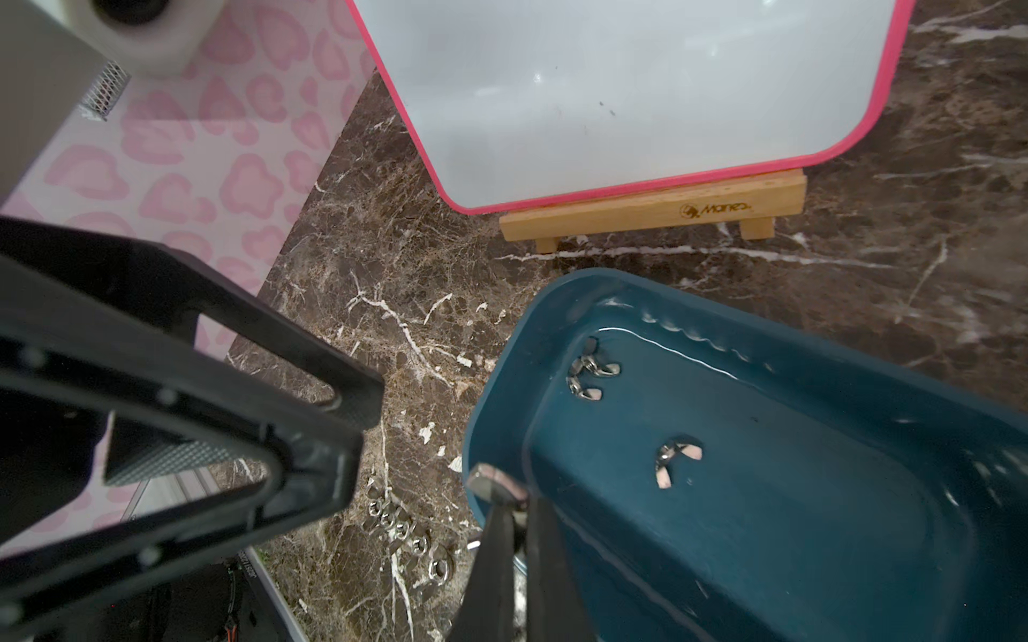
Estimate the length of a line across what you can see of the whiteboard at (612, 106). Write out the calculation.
Actual size ≈ 28.3 cm
Edges: (398, 106), (882, 106)
Size in pixels = 882 − 398 = 484 px
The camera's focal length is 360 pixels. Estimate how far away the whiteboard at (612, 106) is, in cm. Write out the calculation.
Distance from the camera = focal length × actual size ÷ size in pixels = 360 × 28.3 ÷ 484 = 21.0 cm
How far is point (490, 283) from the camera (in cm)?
34.7
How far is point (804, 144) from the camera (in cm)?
19.4
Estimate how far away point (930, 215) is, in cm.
20.8
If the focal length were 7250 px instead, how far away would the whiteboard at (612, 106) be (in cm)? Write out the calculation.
Distance from the camera = focal length × actual size ÷ size in pixels = 7250 × 28.3 ÷ 484 = 423.9 cm
